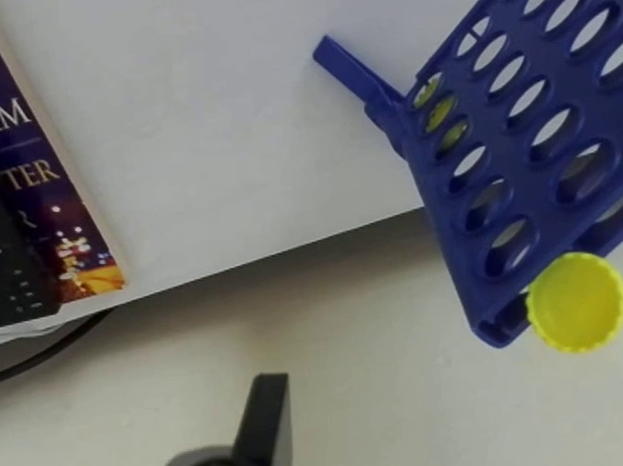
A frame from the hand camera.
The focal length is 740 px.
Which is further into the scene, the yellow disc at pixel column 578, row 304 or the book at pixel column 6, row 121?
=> the book
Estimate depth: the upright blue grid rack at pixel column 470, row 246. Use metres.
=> 0.270 m
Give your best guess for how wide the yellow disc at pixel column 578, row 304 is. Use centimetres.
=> 3.1 cm
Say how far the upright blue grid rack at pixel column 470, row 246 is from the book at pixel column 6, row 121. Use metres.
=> 0.280 m
